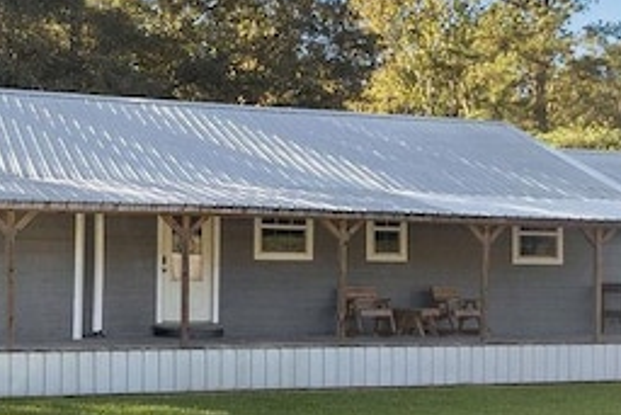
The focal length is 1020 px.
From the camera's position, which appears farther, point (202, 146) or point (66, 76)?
point (66, 76)

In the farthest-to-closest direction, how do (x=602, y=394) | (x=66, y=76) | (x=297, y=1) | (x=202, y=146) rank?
(x=297, y=1) > (x=66, y=76) > (x=202, y=146) > (x=602, y=394)

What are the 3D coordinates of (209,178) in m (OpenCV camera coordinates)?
(-1.32, -0.38, 13.22)

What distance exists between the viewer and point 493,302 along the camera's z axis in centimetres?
1531

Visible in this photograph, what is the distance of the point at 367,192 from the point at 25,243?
177 inches

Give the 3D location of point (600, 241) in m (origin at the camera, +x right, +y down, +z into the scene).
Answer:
(3.78, 0.47, 14.08)

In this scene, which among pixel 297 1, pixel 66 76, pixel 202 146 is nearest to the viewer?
pixel 202 146

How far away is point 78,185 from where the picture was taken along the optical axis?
11.9 meters

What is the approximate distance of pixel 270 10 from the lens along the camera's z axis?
94.4 feet

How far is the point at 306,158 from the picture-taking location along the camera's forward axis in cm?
1493

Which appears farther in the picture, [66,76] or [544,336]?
[66,76]

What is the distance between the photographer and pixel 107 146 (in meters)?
13.9

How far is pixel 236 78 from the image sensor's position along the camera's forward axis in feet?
90.0

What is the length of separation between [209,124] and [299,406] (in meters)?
6.45

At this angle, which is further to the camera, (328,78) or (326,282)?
(328,78)

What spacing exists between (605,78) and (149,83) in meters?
15.5

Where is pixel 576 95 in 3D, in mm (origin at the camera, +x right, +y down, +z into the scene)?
(8210, -3453, 33579)

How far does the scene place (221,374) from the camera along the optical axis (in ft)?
37.9

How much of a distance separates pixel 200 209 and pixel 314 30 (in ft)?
60.0

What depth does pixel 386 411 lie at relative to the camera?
406 inches

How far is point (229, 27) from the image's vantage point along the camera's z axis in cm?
2862

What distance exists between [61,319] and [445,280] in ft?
18.6

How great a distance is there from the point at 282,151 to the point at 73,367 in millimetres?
5483
